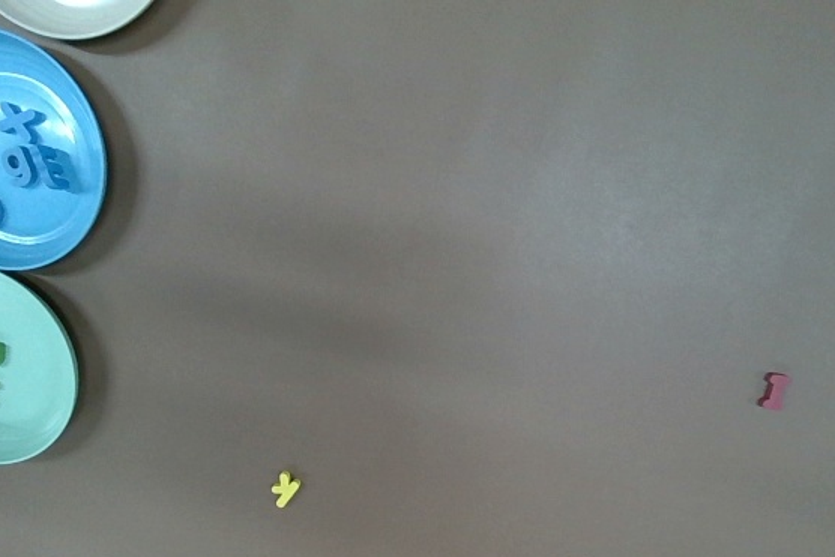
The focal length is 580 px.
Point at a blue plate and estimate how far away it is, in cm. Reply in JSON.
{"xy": [24, 138], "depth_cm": 50.8}
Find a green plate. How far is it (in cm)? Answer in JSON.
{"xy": [11, 364], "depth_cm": 56.3}
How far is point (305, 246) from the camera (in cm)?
51.8
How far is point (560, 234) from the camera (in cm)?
49.6
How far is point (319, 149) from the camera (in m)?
0.497
